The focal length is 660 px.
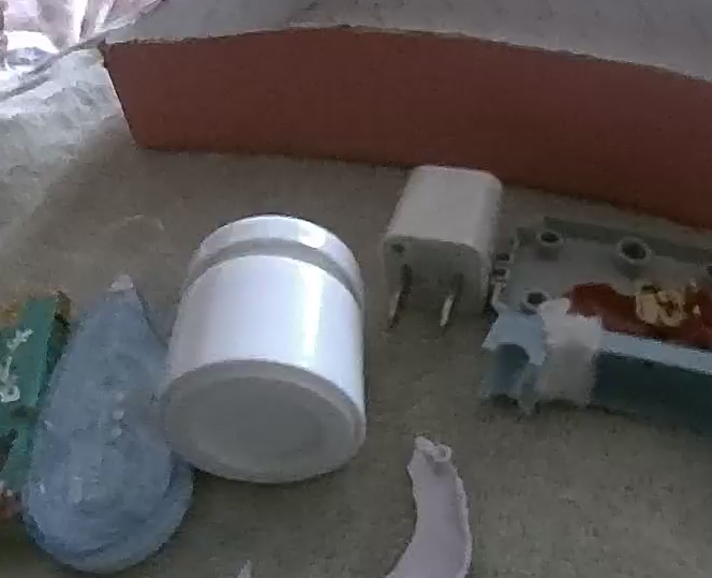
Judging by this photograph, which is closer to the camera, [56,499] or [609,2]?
[56,499]

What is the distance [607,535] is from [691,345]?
4.9 cm

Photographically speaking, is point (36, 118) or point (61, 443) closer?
point (61, 443)

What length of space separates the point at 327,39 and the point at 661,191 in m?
0.108

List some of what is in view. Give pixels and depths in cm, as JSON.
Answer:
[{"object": "white jar", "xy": [265, 389], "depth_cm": 11.4}, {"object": "blue tape dispenser", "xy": [105, 436], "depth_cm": 13.6}, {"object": "red box", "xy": [506, 94], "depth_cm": 18.0}, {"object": "blue curved shell", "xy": [678, 389], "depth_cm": 12.8}, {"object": "white charger", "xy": [436, 235], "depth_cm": 15.2}, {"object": "green lighter", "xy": [15, 417], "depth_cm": 14.8}]

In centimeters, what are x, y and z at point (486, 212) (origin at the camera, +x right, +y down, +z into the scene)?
(3.1, -1.9, 15.7)

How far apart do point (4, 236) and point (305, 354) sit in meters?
0.173

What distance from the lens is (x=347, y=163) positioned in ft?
0.730

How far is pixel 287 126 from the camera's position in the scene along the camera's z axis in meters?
0.221

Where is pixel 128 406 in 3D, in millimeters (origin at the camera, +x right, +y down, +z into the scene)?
(-52, 25, 142)

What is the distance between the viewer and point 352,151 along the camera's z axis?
0.219 meters

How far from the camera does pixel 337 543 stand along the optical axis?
0.122 meters

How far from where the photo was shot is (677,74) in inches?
6.06

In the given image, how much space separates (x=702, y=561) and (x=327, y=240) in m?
0.102

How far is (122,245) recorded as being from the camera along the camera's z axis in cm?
21.0

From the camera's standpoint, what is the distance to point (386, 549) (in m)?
0.120

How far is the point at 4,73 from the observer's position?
45.9cm

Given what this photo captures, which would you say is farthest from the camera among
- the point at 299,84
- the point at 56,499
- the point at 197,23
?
the point at 197,23
